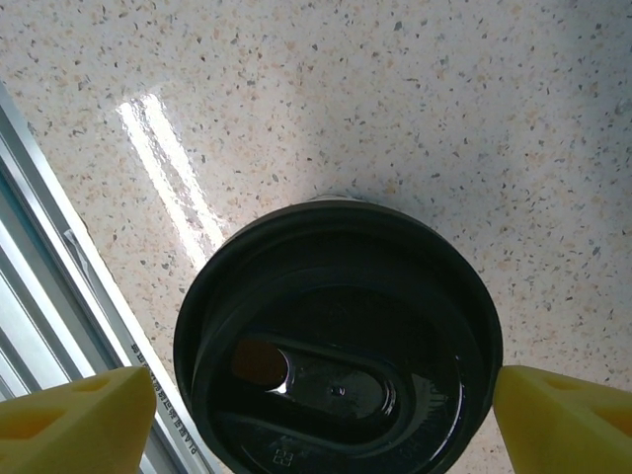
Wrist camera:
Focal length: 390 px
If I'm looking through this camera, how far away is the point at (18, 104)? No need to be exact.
It's roughly 195 millimeters from the lens.
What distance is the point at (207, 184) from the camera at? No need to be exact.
203 millimeters from the camera.
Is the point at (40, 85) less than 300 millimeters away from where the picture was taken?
yep
